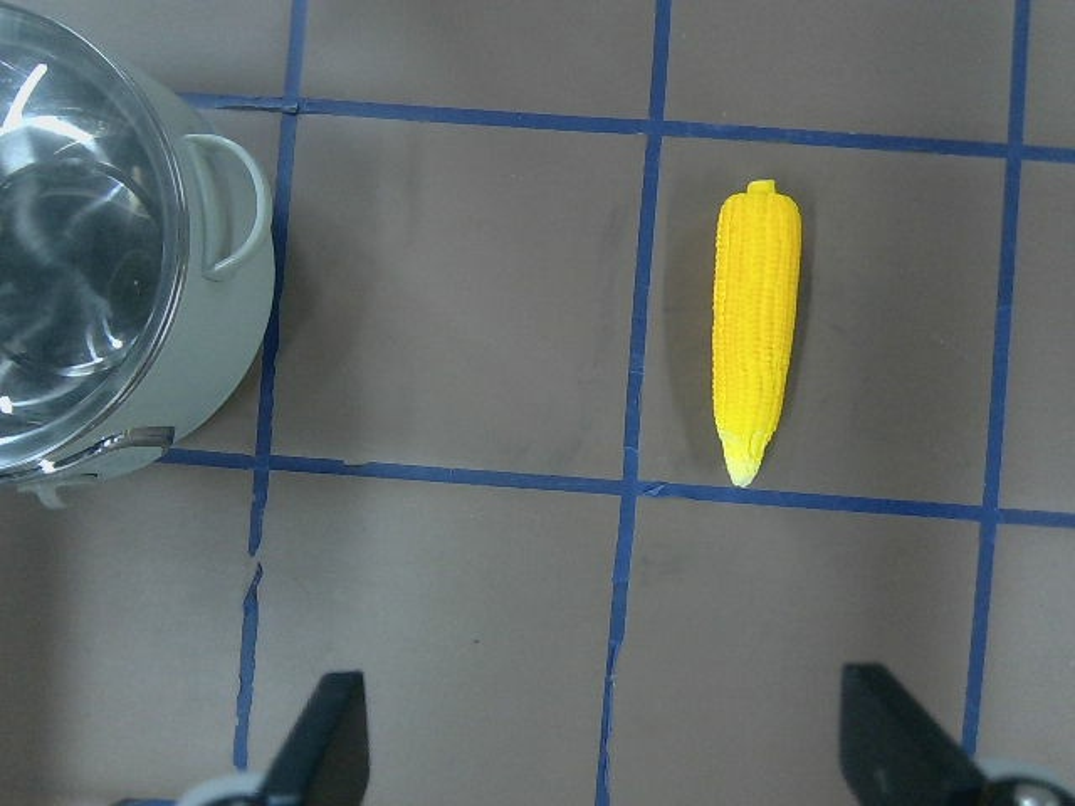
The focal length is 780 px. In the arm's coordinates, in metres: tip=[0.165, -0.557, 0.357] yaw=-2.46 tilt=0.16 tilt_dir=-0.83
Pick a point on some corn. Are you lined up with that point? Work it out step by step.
Corn: pixel (760, 225)
Going straight down, the gripper lands at: (570, 522)
Offset right in the image ≈ 0.118 m
Offset up in the image ≈ 0.181 m
Image right, in the arm's axes = (cos(yaw), sin(yaw)) = (cos(-2.46), sin(-2.46)) = (-0.777, -0.630)
Image up, in the arm's axes = (-sin(yaw), cos(yaw)) = (0.630, -0.777)
Move = offset right × image right + offset up × image up = 0.118 × (-0.777, -0.630) + 0.181 × (0.630, -0.777) = (0.022, -0.215) m
Target = tip + move = (0.165, -0.557) + (0.022, -0.215) = (0.187, -0.772) m
Length of the move = √(0.022² + (-0.215)²) = 0.216 m
Lined up (within 0.02 m)? 0.216 ≥ 0.02, so no
